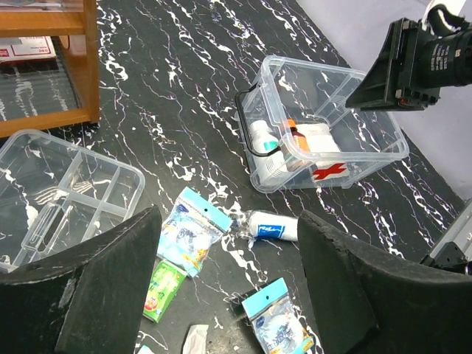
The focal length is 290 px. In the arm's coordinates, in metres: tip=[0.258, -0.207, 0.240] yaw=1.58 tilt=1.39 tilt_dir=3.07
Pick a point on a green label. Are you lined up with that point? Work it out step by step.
Green label: at (167, 278)
Where the gripper would land if lowered straight down: (158, 280)
Gap right in the picture ≈ 0.010 m
Gap up in the picture ≈ 0.003 m
Picture right, in the arm's axes = (cos(yaw), sin(yaw)) = (cos(1.58), sin(1.58)) = (-0.009, 1.000)
Picture up, in the arm's axes = (-sin(yaw), cos(yaw)) = (-1.000, -0.009)
Move = gap right · picture right + gap up · picture up = 0.010 · (-0.009, 1.000) + 0.003 · (-1.000, -0.009) = (-0.003, 0.010) m
Goal = tip + move = (0.258, -0.207) + (-0.003, 0.010) = (0.255, -0.197) m
Distance to move = √((-0.003)² + 0.010²) = 0.010 m
Lined up (within 0.02 m)? 0.010 < 0.02, so yes
